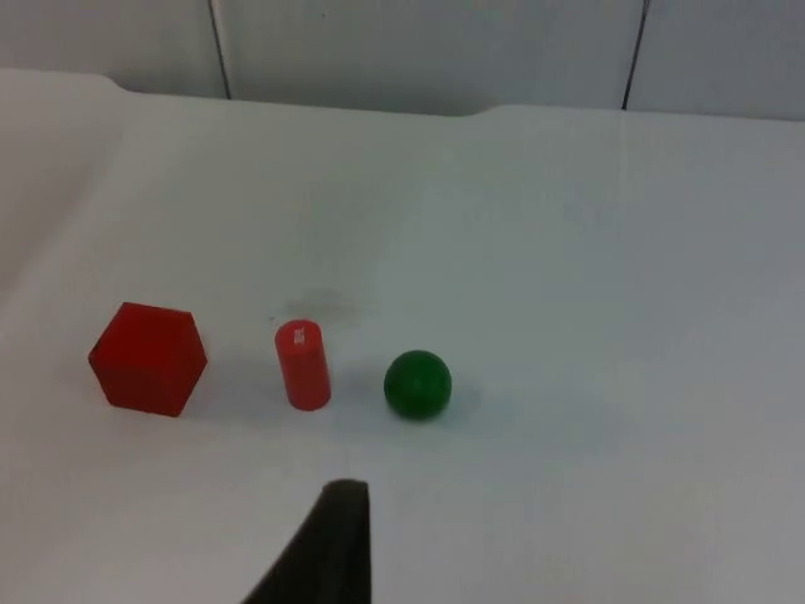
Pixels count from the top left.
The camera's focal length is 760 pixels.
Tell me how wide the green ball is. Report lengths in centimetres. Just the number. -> 4.3
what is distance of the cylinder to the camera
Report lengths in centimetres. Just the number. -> 46.9
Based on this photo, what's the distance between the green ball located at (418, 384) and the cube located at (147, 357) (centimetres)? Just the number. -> 16.6
